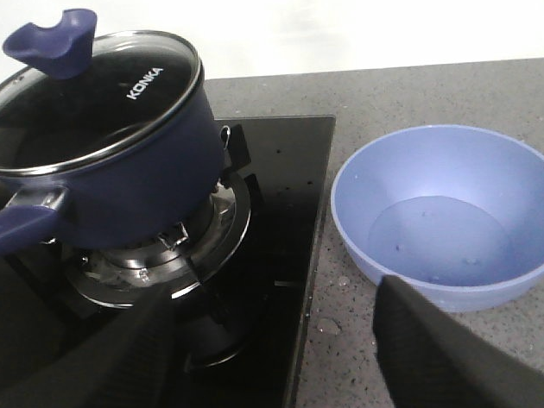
(1) Does the spot at pixel column 56, row 13 lie farther from the camera than the spot at pixel column 473, row 194?
Solution: yes
(2) how far away is the spot at pixel column 299, row 355 from the camera in this shot
Use mm. Leave out the unit.
Solution: 299
(3) Which has the larger distance to the camera, the spot at pixel column 464, row 53 or the spot at pixel column 358, row 373?
Solution: spot at pixel column 464, row 53
(4) Guess how far the spot at pixel column 201, row 284 is from the lens. Use mm. Leave out the unit.
Solution: 342
